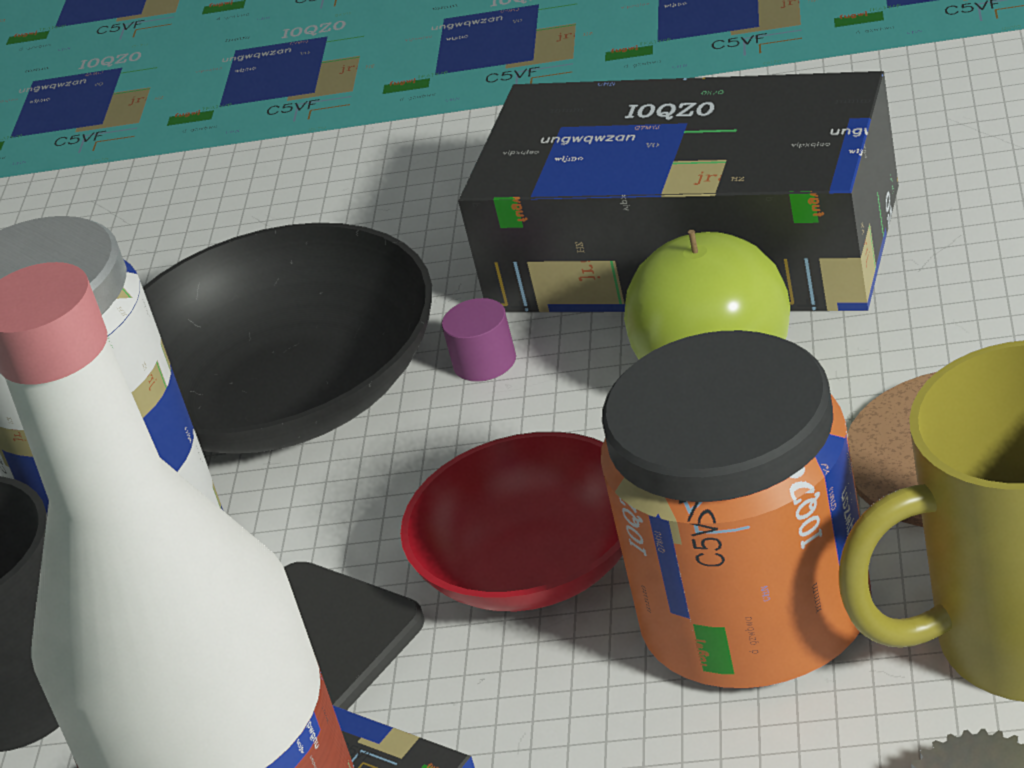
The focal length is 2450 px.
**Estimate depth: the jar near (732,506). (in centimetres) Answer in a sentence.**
It's 83.5cm away.

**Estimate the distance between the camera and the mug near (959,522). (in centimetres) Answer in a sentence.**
I'd say 82.0cm.

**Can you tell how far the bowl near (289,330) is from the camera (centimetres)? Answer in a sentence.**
That's 112.3cm.

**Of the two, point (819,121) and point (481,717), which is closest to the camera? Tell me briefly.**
Point (481,717).

